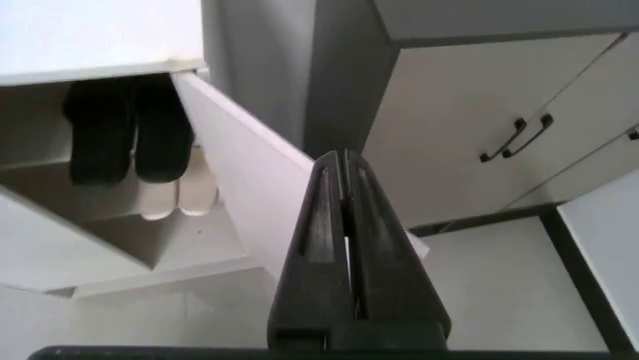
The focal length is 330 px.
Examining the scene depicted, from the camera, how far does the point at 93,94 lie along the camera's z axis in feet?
1.610

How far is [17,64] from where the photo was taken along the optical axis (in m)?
0.297

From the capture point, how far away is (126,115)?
49.5 centimetres

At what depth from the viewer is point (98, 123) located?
484 mm

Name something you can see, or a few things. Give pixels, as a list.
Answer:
- door [250,171]

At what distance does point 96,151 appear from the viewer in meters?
0.465
